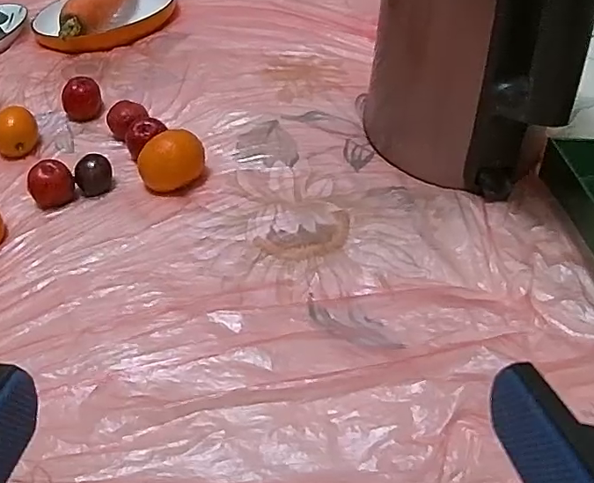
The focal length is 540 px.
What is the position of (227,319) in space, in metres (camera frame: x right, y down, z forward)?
(-0.034, 0.039, 0.264)

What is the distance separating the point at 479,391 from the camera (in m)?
0.228

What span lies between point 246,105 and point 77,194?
0.150m

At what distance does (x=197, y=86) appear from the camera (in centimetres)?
43.6

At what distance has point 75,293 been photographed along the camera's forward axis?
27.6 centimetres

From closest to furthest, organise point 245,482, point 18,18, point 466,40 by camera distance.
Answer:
point 245,482 → point 466,40 → point 18,18

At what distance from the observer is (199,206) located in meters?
0.329

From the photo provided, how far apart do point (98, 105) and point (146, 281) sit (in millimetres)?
202

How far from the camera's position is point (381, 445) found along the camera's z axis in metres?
0.210

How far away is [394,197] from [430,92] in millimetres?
73

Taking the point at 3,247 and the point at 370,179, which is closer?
the point at 3,247

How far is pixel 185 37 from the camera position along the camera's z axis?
508 millimetres

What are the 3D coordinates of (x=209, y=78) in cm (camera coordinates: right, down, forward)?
(-7.4, -13.9, 44.6)

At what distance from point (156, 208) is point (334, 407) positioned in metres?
0.173

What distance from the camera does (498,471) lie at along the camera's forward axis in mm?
198

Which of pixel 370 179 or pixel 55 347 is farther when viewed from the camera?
pixel 370 179

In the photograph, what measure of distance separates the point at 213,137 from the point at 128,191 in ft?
0.250

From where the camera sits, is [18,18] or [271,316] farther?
[18,18]

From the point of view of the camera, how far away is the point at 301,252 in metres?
0.302

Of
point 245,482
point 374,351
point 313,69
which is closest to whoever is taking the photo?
point 245,482

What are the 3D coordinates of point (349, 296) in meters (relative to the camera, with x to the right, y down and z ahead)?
(0.027, 0.029, 0.279)

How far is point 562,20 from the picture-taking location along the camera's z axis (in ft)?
0.742

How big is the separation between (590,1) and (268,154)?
231 mm
